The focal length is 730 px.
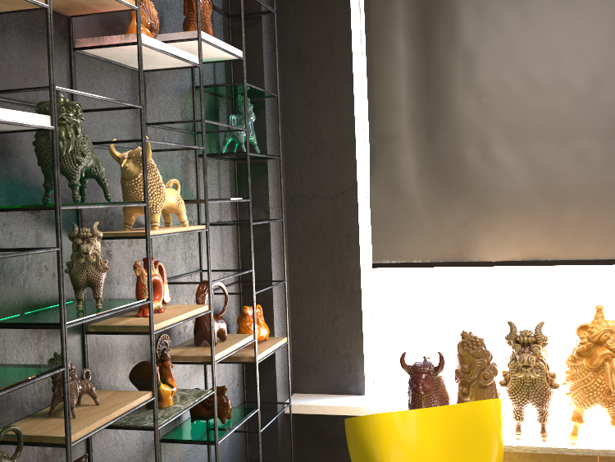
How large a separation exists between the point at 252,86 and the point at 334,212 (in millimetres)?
995

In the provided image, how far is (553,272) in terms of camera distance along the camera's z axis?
164 inches

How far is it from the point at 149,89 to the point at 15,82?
0.87 metres

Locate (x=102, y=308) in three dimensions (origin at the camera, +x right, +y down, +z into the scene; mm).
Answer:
(-655, 245, 2357)

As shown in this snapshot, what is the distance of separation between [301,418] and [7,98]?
2730mm

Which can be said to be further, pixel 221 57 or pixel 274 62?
pixel 274 62

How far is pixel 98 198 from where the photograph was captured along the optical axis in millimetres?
2741

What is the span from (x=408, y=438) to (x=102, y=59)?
1.86 metres

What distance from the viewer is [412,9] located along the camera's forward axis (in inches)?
159

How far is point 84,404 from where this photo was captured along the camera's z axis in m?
2.43

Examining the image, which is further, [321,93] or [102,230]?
[321,93]

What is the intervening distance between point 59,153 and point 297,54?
7.53 feet

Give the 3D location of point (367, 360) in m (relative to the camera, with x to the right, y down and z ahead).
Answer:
(0.36, 0.77, 4.32)

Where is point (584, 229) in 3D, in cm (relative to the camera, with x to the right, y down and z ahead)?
(149, -1, 384)

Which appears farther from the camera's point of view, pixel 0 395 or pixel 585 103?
pixel 585 103

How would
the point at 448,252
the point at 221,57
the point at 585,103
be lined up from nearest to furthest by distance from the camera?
the point at 221,57 < the point at 585,103 < the point at 448,252

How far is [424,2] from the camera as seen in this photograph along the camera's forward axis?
13.1 feet

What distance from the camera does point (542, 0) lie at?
151 inches

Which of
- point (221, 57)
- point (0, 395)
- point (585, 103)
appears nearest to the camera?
point (0, 395)

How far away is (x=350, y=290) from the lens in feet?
13.8

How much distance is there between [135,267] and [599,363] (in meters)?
2.03

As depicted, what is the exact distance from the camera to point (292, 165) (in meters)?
4.28

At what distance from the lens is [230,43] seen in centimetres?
400
